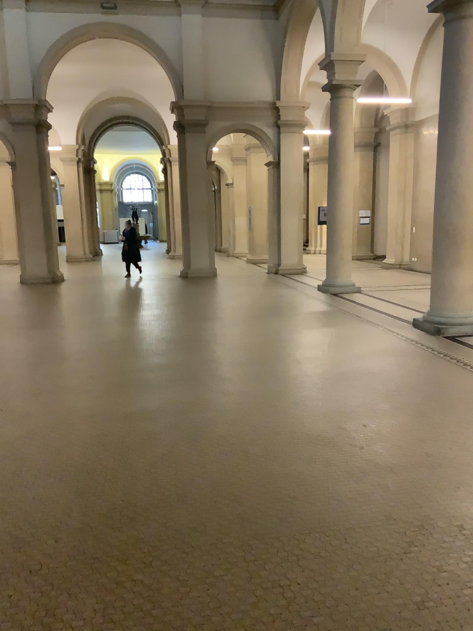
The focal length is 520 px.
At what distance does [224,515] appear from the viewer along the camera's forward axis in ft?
9.16

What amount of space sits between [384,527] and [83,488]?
1.71 m

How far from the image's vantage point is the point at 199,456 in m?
3.49

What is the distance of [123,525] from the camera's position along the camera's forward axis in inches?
107

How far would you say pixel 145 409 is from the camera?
4.36 metres

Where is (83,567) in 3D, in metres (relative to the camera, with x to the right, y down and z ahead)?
(-0.69, 1.18, 2.40)

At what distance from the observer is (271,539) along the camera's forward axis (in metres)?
2.57

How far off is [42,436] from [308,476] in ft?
6.51

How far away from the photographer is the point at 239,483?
3.12m

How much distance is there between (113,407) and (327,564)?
99.0 inches

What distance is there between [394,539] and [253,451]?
1.20 m

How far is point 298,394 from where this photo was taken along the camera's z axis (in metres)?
4.62

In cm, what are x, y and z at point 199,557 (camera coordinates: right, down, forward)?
(-17, 116, 245)

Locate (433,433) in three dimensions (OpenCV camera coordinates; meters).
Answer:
(1.42, 0.90, 3.77)

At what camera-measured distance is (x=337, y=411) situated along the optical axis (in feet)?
13.8

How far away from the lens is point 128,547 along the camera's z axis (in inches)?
99.8
